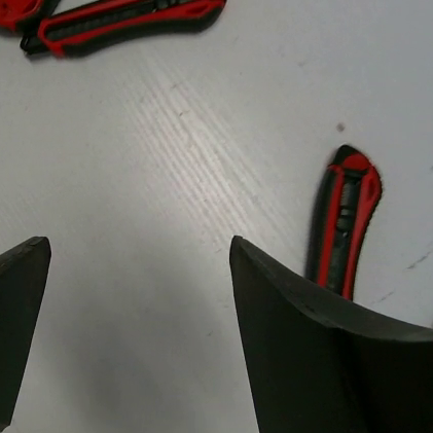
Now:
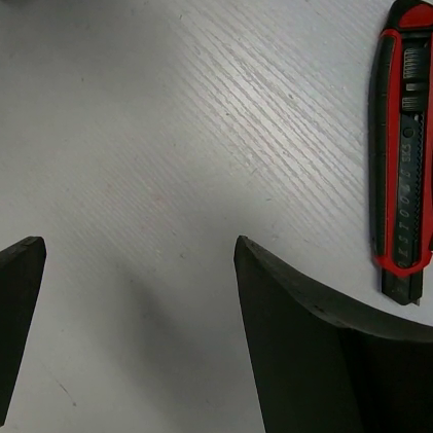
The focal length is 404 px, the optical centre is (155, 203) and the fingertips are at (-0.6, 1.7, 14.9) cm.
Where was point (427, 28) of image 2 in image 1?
[360, 171]
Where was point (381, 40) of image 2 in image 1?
[328, 171]
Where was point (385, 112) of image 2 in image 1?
[324, 225]
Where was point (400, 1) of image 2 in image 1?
[345, 147]
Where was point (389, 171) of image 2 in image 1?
[321, 271]
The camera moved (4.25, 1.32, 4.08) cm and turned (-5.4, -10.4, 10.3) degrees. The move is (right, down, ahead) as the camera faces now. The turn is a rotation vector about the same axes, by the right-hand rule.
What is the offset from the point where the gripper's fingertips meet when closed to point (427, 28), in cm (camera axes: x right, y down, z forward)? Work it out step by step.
Match in image 1: (360, 171)
Lens distortion: small
Without the rotation = (360, 171) rotated by (5.4, 10.4, -10.3) degrees = (453, 78)
Parallax in y = 78 − 28 = 50 px
Pixels from centre = 78 − 203 = -125 px
Depth = (focal length × move down − pixels from centre × move ahead) ÷ parallax = (404 × 1.32 − (-125) × 4.08) ÷ 50 = (533.28 − (-510)) ÷ 50 = 1043.28 ÷ 50 = 20.9 cm
Right of the camera ≈ 14.3 cm
Down from the camera ≈ -9.2 cm
Offset = (right, down, depth) − fingertips = (14.3, -9.2, 20.9) − (-0.6, 1.7, 14.9) = (14.9, -10.9, 6.0) cm
Is that point where the fingertips would close? no
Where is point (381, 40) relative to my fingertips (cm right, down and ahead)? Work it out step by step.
Match in image 1: (328, 171)
Lens distortion: small
Without the rotation = (328, 171) rotated by (5.4, 10.4, -10.3) degrees = (413, 86)
Parallax in y = 86 − 40 = 46 px
Pixels from centre = 86 − 203 = -117 px
Depth = (focal length × move down − pixels from centre × move ahead) ÷ parallax = (404 × 1.32 − (-117) × 4.08) ÷ 46 = (533.28 − (-477.36)) ÷ 46 = 1010.64 ÷ 46 = 22.0 cm
Right of the camera ≈ 12.4 cm
Down from the camera ≈ -9.0 cm
Offset = (right, down, depth) − fingertips = (12.4, -9.0, 22.0) − (-0.6, 1.7, 14.9) = (13.0, -10.7, 7.1) cm
Is that point where the fingertips would close? no
